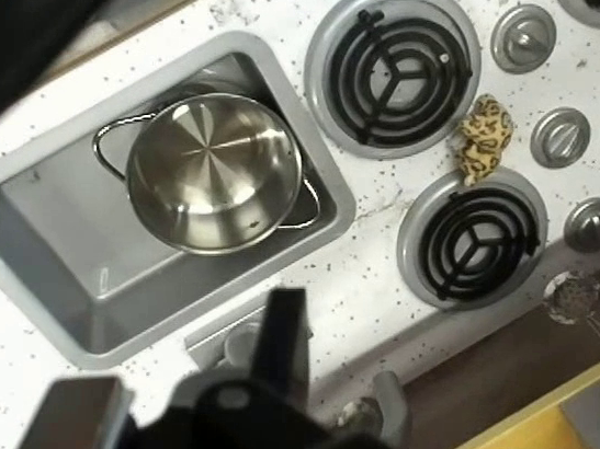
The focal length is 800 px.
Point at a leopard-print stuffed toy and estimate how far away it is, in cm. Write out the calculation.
Location: (486, 129)
Edge pixels: (464, 179), (499, 102)
Apparent size = √((499 - 464)² + (179 - 102)²) = 85 px
Real size ≈ 6.6 cm
Depth = focal length × real size / apparent size = 800 × 6.6 / 85 = 62.1 cm
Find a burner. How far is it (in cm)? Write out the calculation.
Location: (394, 53)
Edge pixels: (311, 97), (476, 42)
Apparent size = √((476 - 311)² + (97 - 42)²) = 174 px
Real size ≈ 12.9 cm
Depth = focal length × real size / apparent size = 800 × 12.9 / 174 = 59.3 cm
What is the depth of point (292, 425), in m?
0.106
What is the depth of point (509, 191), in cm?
65.2
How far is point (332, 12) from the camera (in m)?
0.563
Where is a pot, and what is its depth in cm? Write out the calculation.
Location: (213, 179)
Edge pixels: (130, 202), (297, 145)
Apparent size = √((297 - 130)² + (202 - 145)²) = 176 px
Real size ≈ 13.1 cm
Depth = focal length × real size / apparent size = 800 × 13.1 / 176 = 59.5 cm
